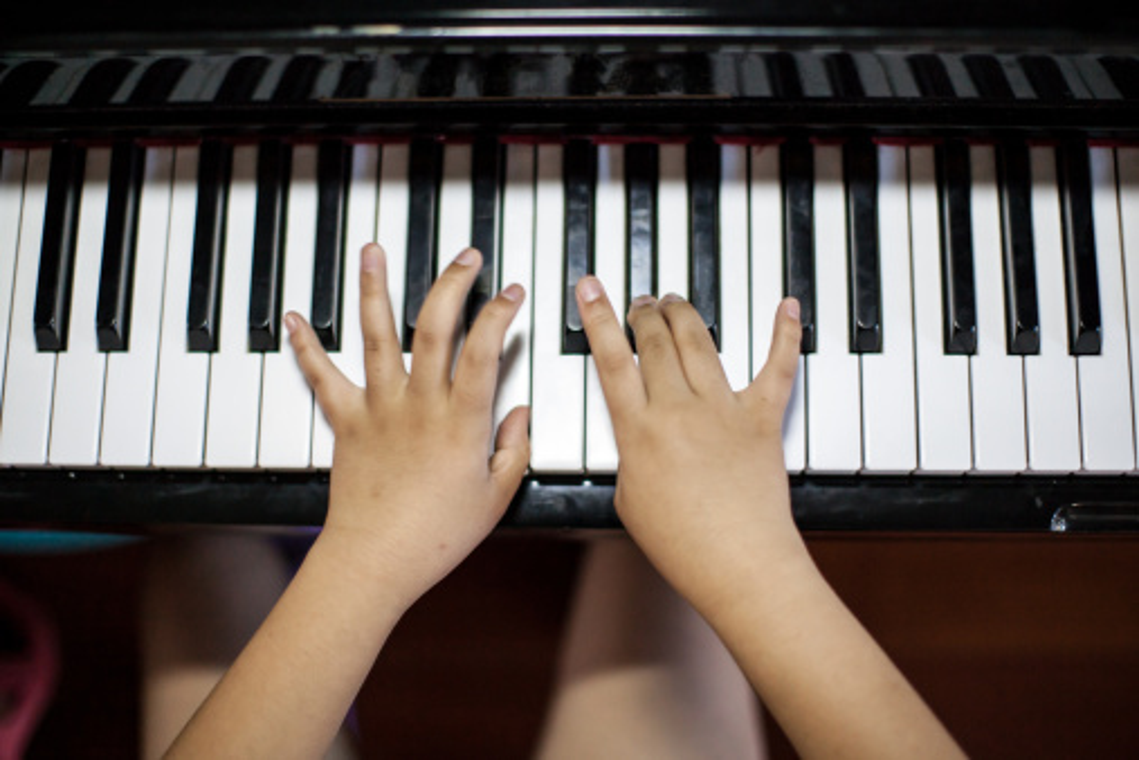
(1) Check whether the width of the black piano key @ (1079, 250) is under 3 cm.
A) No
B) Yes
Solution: B) Yes
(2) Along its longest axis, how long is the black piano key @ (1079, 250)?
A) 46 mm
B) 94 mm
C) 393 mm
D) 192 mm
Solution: B) 94 mm
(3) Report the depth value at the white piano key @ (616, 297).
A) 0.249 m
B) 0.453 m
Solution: B) 0.453 m
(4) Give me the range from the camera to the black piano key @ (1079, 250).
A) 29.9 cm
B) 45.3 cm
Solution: B) 45.3 cm
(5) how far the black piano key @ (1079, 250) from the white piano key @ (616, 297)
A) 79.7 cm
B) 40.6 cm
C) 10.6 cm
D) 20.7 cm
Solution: D) 20.7 cm
